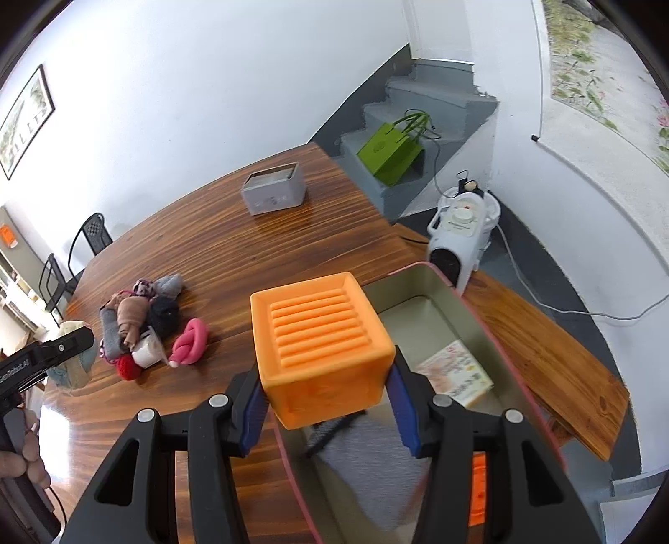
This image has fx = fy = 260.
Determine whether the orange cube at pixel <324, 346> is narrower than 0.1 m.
Yes

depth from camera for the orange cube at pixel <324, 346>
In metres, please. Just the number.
0.100

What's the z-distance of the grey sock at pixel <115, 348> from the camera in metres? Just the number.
0.268

